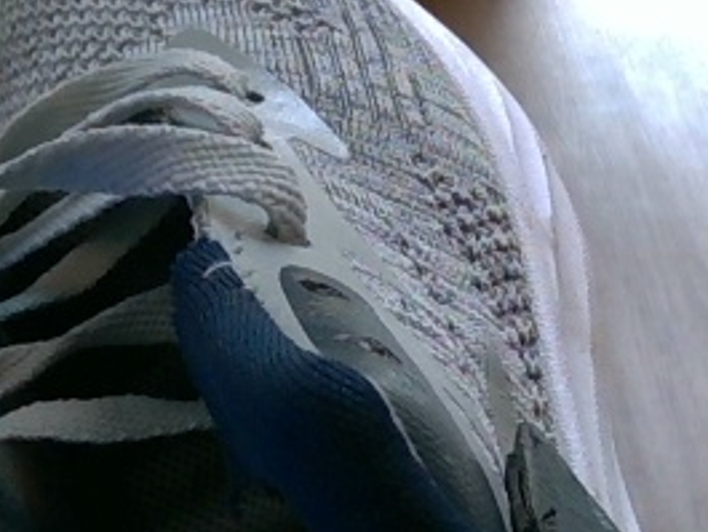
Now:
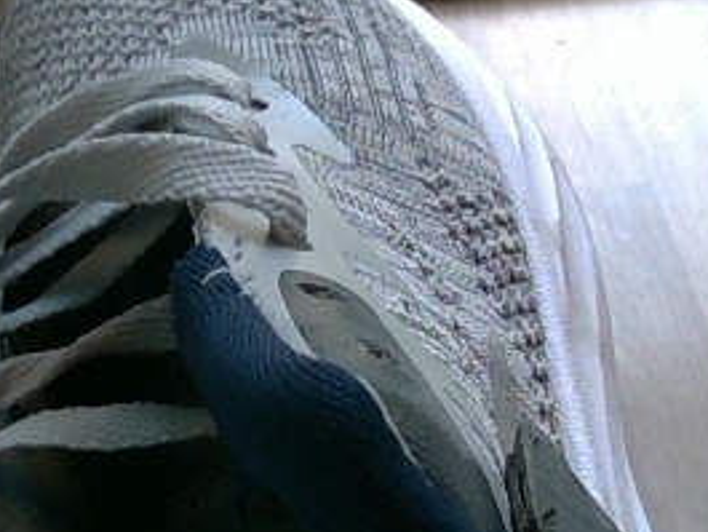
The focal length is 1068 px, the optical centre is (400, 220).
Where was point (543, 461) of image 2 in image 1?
on the gripper
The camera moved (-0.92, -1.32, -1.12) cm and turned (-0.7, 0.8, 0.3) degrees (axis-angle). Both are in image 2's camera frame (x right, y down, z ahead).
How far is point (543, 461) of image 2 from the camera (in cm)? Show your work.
Same point in image 1: it moves with the camera, so can't triangulate
Depth ≈ 8.9 cm
